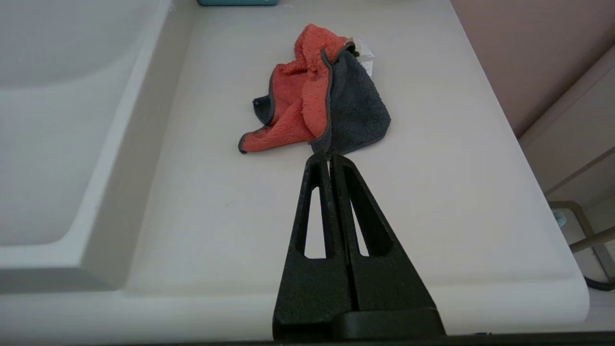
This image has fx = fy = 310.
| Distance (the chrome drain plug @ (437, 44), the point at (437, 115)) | can't see any chrome drain plug |
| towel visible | yes |
